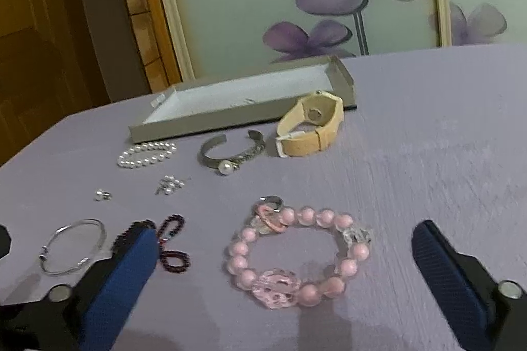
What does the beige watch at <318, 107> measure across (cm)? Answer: 6.0
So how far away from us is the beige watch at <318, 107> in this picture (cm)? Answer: 32.8
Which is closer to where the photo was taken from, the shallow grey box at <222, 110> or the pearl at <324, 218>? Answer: pearl
